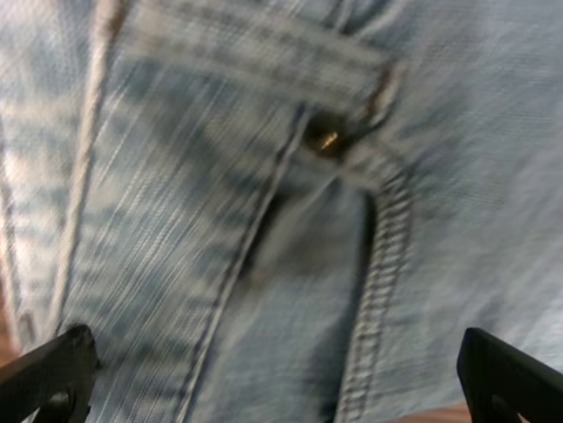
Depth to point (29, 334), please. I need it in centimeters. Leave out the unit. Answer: 10.1
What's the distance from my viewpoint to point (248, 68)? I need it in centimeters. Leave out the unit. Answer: 8.1
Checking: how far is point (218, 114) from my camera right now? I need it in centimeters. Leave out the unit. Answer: 8.5
